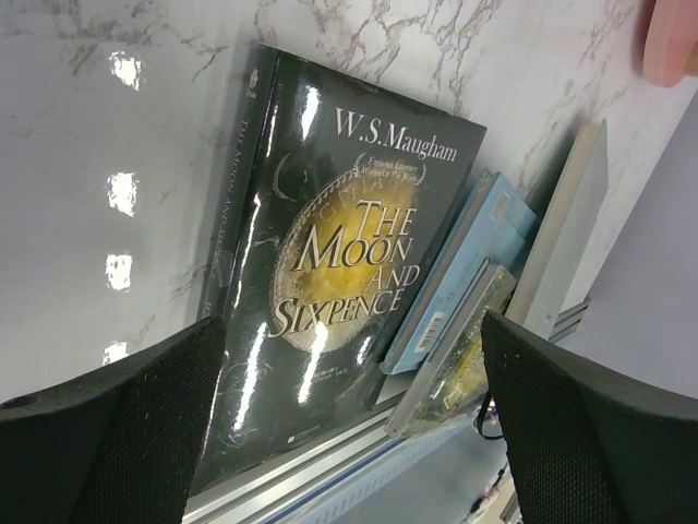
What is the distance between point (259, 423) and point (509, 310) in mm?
223

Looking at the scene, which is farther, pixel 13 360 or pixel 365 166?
pixel 365 166

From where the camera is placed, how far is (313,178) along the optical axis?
0.577ft

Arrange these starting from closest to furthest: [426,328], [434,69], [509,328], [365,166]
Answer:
1. [509,328]
2. [365,166]
3. [434,69]
4. [426,328]

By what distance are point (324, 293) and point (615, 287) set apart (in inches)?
28.40

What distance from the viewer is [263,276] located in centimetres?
18.1

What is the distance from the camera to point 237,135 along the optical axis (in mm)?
165

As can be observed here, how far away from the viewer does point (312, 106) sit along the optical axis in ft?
0.524

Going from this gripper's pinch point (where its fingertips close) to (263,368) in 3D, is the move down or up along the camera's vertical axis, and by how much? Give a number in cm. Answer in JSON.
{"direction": "down", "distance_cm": 3.3}

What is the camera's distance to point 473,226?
0.272 metres

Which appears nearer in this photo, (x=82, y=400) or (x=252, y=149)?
(x=82, y=400)

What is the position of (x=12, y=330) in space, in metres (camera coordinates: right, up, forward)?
(-0.115, -0.022, 0.142)

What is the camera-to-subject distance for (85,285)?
0.151 m

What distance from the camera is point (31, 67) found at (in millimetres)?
115

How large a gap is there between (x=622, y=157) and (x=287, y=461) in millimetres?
509

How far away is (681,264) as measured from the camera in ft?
2.234

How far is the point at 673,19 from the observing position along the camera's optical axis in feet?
1.116

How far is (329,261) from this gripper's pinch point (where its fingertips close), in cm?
6.1

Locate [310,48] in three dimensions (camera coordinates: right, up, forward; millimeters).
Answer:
(-18, 85, 168)

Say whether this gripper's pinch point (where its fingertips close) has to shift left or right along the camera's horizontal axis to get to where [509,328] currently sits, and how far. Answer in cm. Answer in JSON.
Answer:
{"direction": "right", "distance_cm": 4.5}

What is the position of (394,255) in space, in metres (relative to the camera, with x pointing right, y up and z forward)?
(0.022, 0.005, 0.241)

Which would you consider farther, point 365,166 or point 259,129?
point 365,166

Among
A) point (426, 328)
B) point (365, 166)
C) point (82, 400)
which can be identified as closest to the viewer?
point (82, 400)

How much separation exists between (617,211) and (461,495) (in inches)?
22.26

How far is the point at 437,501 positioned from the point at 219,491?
0.523m

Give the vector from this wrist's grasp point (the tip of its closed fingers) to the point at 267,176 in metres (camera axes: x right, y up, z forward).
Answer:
(-0.031, 0.052, 0.012)

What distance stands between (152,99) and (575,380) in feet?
0.475
